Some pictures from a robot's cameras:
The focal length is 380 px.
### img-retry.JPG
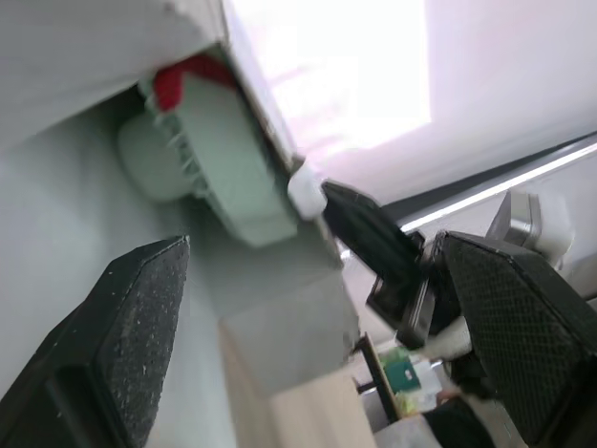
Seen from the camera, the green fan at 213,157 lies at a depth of 0.14 m.
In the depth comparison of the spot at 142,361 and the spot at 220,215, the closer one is the spot at 142,361.
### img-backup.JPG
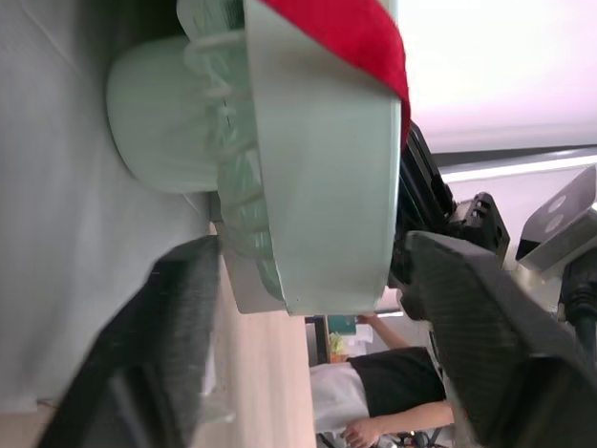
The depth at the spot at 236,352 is 0.22 m.
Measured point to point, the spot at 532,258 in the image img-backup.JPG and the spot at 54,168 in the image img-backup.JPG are 0.17 m apart.
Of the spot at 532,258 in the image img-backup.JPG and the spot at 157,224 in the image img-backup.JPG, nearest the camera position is the spot at 157,224 in the image img-backup.JPG.
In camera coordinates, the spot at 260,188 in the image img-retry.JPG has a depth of 0.15 m.
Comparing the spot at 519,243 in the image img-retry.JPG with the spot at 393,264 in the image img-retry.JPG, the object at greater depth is the spot at 393,264 in the image img-retry.JPG.
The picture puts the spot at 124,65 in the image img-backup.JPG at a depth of 0.11 m.
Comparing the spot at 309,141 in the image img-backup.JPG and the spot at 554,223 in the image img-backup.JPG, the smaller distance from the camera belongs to the spot at 309,141 in the image img-backup.JPG.
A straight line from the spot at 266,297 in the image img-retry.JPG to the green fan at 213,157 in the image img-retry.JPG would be 0.11 m long.
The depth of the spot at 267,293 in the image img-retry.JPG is 0.22 m.
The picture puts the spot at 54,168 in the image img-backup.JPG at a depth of 0.08 m.
